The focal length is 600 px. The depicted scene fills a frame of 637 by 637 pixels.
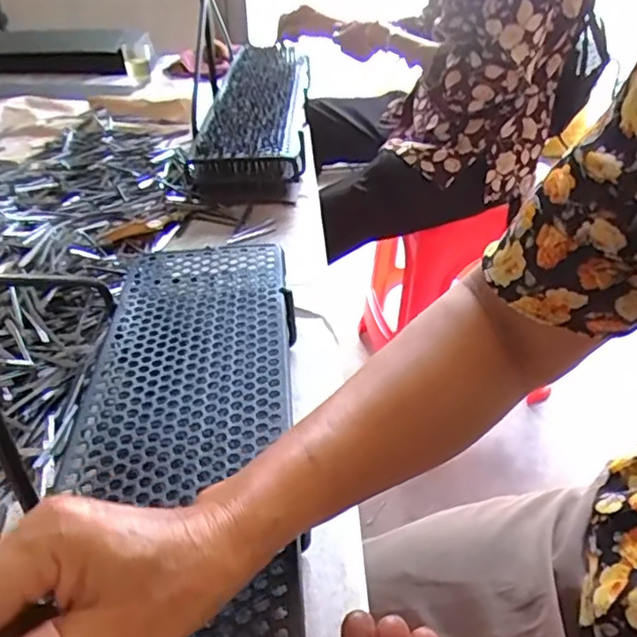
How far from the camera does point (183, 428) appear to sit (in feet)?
1.305

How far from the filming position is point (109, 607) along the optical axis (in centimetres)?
22.4

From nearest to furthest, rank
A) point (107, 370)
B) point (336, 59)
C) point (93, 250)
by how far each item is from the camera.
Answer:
1. point (107, 370)
2. point (93, 250)
3. point (336, 59)

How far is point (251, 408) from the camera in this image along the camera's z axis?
1.339 ft

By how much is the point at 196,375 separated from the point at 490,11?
73.0 centimetres

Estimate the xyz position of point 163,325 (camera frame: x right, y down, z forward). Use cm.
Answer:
(-12.9, 0.6, 50.1)

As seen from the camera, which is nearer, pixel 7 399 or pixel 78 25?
pixel 7 399

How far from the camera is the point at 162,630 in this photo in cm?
23.2

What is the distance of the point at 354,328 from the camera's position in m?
1.528

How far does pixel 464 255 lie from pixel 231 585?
100.0 centimetres

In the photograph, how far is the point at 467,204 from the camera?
1.054 meters

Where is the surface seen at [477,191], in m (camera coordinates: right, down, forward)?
(0.277, -0.222, 1.048)

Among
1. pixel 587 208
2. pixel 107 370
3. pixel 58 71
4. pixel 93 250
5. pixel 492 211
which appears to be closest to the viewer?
pixel 587 208

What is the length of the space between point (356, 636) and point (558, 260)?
20.1cm

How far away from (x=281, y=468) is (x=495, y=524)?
23.9cm

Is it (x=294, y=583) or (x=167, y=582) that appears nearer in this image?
(x=167, y=582)

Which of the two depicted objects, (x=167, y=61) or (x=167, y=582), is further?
(x=167, y=61)

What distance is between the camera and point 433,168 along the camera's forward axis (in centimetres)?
103.9

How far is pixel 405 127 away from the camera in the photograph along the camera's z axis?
1.206 metres

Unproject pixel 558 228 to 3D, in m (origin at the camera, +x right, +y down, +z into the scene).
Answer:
(0.120, -0.045, 0.302)

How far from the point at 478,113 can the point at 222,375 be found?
0.738 metres

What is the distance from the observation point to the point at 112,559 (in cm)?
22.7

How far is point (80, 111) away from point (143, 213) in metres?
0.549
